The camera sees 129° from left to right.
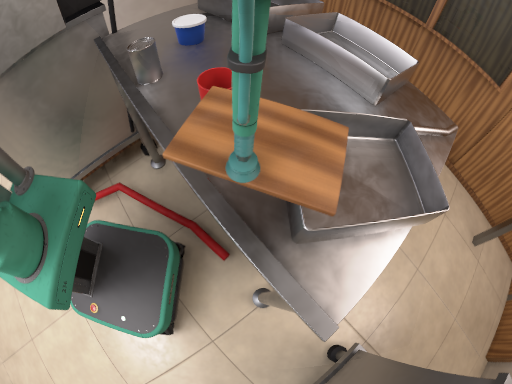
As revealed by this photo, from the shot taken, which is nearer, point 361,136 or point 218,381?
point 361,136

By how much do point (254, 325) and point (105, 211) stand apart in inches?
44.11

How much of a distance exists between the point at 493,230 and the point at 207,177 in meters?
2.142

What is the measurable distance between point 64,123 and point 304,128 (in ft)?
3.769

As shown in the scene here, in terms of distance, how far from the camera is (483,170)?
50.64 inches

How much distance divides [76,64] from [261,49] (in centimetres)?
104.6

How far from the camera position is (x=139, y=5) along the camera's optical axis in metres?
2.032

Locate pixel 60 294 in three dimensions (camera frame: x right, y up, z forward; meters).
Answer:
(-0.418, -0.219, 0.320)

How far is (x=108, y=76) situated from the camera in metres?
0.804

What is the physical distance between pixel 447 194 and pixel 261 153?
209.0 cm

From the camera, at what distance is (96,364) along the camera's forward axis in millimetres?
797

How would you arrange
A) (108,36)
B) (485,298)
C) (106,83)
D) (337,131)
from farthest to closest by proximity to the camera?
(485,298) > (106,83) > (108,36) > (337,131)

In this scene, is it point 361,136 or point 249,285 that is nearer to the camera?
point 361,136

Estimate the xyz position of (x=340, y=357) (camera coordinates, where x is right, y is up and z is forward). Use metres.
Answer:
(0.414, -0.810, 0.848)

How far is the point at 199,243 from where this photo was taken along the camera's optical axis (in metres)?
1.194

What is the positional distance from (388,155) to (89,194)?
0.675 meters

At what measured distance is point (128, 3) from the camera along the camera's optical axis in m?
1.902

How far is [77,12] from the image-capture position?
1.706ft

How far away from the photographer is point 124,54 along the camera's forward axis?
53.0cm

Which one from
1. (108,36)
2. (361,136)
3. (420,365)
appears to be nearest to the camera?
(361,136)

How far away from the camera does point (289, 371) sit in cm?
91.2

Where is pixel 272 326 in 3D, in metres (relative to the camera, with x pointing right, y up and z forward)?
(0.085, -0.692, 1.024)

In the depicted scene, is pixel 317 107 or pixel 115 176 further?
pixel 115 176
